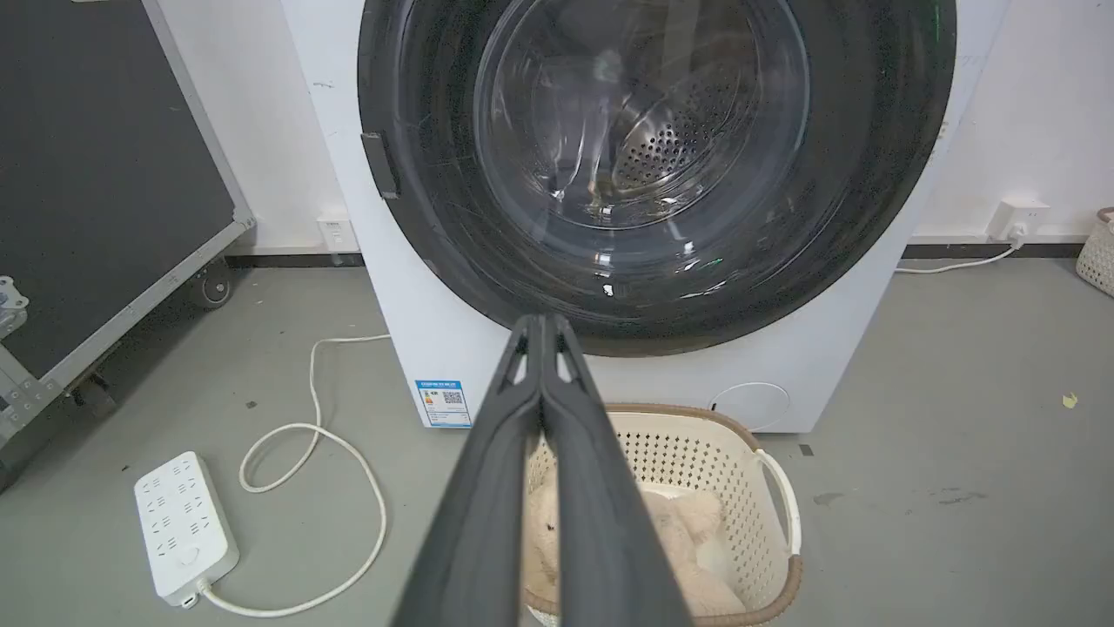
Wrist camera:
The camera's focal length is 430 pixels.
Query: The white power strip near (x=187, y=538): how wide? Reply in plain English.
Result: Close to 10.8 centimeters.
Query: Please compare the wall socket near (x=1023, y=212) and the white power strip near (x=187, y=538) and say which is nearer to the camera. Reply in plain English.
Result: It looks like the white power strip is nearer.
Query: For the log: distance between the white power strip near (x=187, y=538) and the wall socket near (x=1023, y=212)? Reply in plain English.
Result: roughly 171.9 centimeters
